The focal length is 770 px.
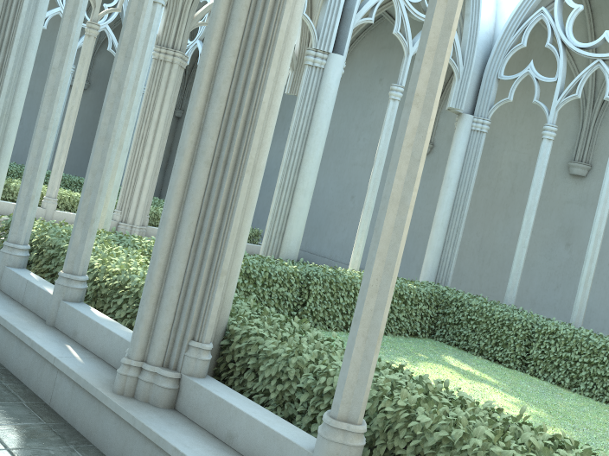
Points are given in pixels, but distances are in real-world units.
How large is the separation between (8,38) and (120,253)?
278cm

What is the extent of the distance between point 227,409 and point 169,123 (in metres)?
11.4

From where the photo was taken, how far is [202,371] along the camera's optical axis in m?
4.97

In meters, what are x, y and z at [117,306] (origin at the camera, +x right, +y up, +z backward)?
(-1.57, -0.65, -6.53)

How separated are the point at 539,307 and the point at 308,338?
12.9 meters

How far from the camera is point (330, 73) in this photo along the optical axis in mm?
11341

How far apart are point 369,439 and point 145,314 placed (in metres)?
1.66

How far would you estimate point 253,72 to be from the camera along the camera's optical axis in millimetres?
4915

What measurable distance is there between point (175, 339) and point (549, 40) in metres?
10.4

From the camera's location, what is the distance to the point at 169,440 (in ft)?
14.4

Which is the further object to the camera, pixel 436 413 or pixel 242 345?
pixel 242 345

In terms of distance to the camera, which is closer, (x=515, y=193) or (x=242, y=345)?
(x=242, y=345)

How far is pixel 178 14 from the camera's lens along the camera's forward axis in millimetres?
14840

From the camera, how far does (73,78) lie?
26605 mm

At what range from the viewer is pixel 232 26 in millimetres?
4934

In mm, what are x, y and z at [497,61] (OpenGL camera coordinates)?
(3551, 3057, -13845)

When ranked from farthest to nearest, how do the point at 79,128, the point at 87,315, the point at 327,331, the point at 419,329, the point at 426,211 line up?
the point at 79,128 > the point at 426,211 > the point at 419,329 > the point at 327,331 > the point at 87,315

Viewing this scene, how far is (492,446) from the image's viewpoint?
3745 mm

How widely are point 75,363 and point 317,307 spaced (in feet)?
19.4

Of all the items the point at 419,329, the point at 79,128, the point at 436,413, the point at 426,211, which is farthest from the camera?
the point at 79,128

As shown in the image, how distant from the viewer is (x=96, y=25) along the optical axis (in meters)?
13.9

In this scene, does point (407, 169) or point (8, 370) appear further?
point (8, 370)

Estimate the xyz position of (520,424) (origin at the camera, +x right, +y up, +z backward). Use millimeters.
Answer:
(1257, -1144, -4464)
